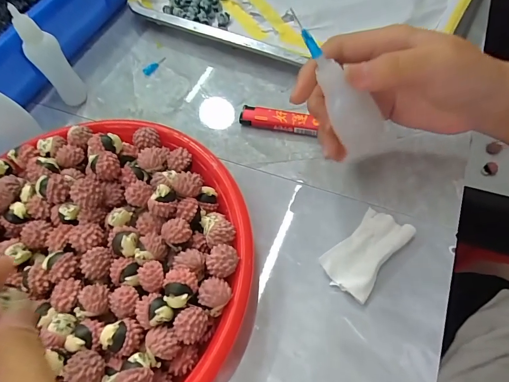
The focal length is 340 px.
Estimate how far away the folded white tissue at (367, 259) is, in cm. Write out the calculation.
Endpoints: (391, 215), (338, 287)
Physical size ≈ 6.1 cm
Size in the image = √((391 - 338)² + (287 - 215)²) = 89 px
Depth = focal length × physical size / size in the image = 340 × 6.1 / 89 = 23.3 cm
